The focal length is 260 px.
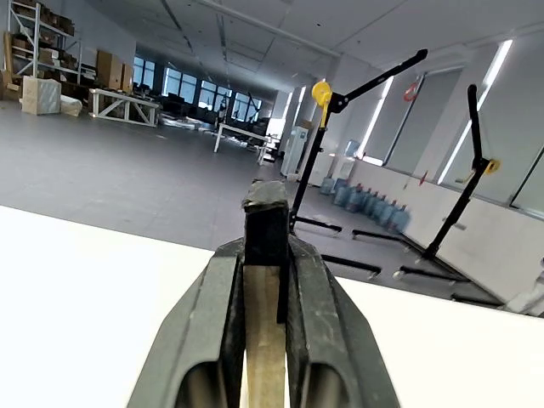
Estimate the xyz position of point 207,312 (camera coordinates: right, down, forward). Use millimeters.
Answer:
(-15, 21, 61)

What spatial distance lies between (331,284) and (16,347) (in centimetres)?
30.1

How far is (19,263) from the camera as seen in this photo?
12.31 inches

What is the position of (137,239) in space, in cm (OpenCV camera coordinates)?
(-22.5, 2.7, 43.3)

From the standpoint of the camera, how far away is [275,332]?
0.264 feet

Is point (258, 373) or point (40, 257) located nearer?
point (258, 373)

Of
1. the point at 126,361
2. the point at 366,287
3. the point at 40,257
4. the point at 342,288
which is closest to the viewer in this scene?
the point at 342,288

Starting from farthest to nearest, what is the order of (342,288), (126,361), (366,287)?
(366,287) > (126,361) > (342,288)

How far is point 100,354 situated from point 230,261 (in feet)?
0.81

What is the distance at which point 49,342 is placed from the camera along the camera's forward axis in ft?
0.78

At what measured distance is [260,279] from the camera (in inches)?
3.01

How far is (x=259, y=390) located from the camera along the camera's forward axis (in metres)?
0.09

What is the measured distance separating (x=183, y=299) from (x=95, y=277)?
0.34 meters

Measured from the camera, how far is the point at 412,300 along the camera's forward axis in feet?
1.70

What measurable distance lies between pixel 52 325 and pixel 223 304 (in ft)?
0.95

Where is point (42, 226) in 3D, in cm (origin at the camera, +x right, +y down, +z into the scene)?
(-35.1, 0.5, 39.3)

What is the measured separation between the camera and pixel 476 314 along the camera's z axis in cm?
54.6

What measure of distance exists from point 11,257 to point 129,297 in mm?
159

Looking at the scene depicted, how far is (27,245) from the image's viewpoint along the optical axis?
0.35 m

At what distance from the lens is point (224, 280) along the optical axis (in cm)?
7.0

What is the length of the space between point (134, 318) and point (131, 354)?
0.05m

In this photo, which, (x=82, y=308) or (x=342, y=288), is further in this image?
(x=82, y=308)
